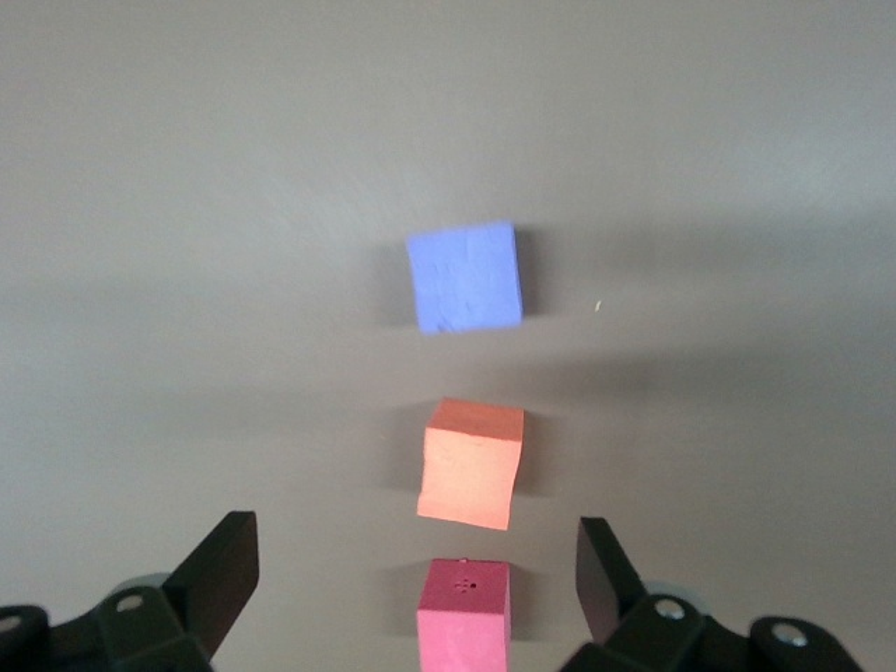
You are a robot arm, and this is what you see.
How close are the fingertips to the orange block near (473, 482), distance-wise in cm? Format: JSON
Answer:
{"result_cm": 18.3}
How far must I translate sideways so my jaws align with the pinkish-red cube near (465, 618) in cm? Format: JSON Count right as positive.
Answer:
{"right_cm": 1.9}
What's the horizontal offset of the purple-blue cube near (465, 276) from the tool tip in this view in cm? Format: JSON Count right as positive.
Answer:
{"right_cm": 1.8}
